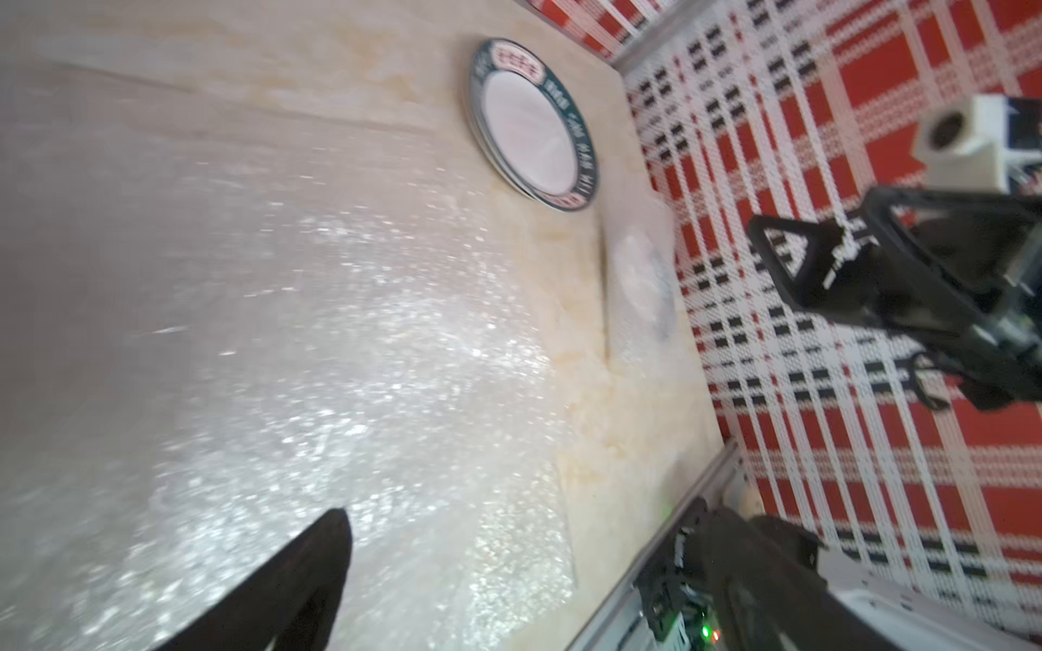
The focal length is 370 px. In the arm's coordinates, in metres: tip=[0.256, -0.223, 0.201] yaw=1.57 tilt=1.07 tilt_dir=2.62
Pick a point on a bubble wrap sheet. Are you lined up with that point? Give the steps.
Bubble wrap sheet: pixel (273, 353)
Going straight down, the gripper lands at: (316, 504)
Error right in the image ~ -0.042 m
Error up in the image ~ 0.081 m
Image right, in the arm's axes = (cos(yaw), sin(yaw)) = (cos(1.57), sin(1.57)) = (0.001, 1.000)
Image up, in the arm's axes = (-sin(yaw), cos(yaw)) = (-1.000, 0.001)
Move = error right * image right + error up * image up = -0.042 * (0.001, 1.000) + 0.081 * (-1.000, 0.001) = (-0.081, -0.042) m
New position = tip + move = (0.256, -0.223) + (-0.081, -0.042) = (0.175, -0.265) m
Length of the move = sqrt((-0.081)**2 + (-0.042)**2) = 0.091 m
Lined up (within 0.02 m)? 0.091 >= 0.02, so no
